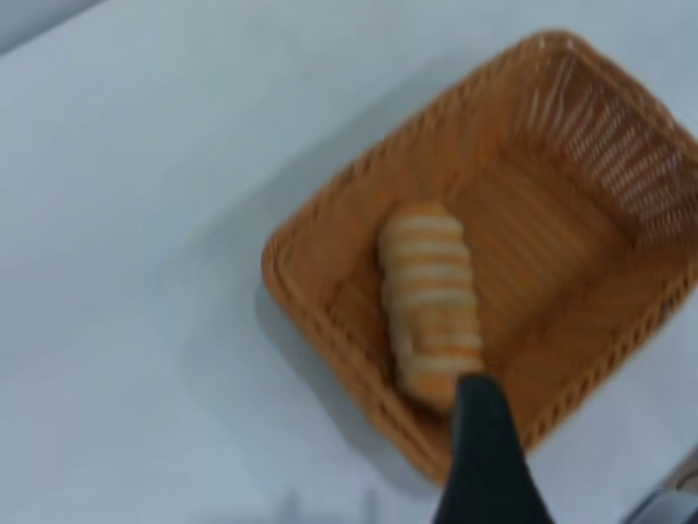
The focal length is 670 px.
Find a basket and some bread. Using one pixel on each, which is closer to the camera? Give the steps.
Basket: pixel (565, 171), depth ≈ 50.2 cm
Bread: pixel (434, 366), depth ≈ 41.0 cm
Comparison: 41.0 < 50.2
Answer: bread
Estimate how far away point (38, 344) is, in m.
0.454
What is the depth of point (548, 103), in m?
0.492
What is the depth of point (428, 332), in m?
0.418
